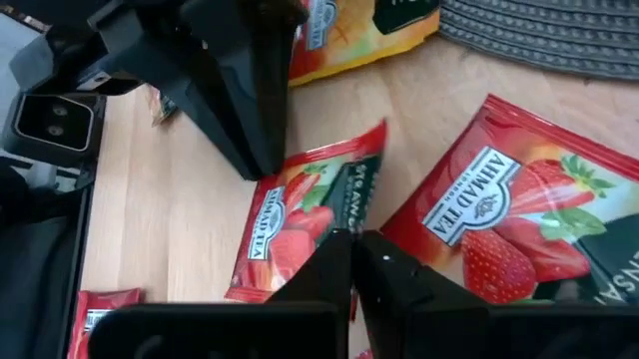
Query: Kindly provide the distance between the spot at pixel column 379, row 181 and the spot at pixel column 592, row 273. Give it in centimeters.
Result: 6.6 cm
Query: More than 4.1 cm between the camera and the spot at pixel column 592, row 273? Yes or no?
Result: Yes
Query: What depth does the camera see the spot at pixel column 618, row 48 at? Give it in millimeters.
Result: 94 mm
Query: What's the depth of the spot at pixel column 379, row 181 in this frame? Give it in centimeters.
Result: 12.3 cm
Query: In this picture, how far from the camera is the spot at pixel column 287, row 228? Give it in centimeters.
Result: 13.8 cm
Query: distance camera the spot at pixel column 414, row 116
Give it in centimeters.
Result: 12.3 cm
